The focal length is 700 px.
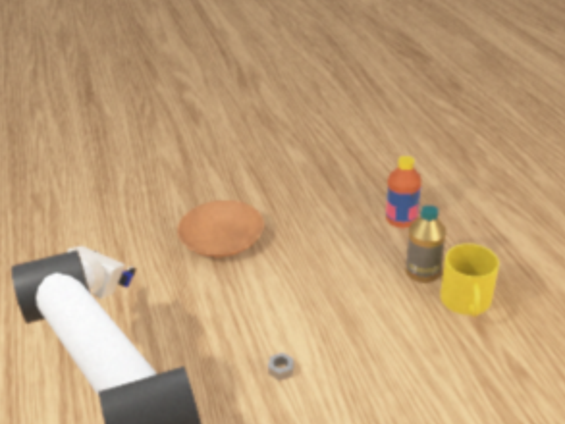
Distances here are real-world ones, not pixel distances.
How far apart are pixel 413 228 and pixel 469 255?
10.9 centimetres

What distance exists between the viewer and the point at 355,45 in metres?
2.096

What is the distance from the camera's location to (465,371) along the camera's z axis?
1.113 m

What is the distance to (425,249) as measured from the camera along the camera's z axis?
1.230 m

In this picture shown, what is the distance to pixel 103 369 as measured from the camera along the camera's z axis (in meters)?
0.695

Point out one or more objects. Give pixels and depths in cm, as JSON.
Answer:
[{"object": "bowl", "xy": [220, 228], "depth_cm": 142.5}, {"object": "mug", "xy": [469, 290], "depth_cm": 117.4}, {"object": "bottle", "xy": [403, 193], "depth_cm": 135.6}]

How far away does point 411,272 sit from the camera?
1278mm

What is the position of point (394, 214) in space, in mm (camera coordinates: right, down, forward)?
(221, 7, 1395)

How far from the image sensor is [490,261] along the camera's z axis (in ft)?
3.981

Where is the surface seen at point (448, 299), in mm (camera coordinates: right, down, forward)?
(287, 153, 1214)

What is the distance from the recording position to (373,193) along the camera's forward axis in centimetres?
150.4

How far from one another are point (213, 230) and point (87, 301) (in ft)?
2.053

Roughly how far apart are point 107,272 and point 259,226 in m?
0.436

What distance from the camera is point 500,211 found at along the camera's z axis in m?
1.436
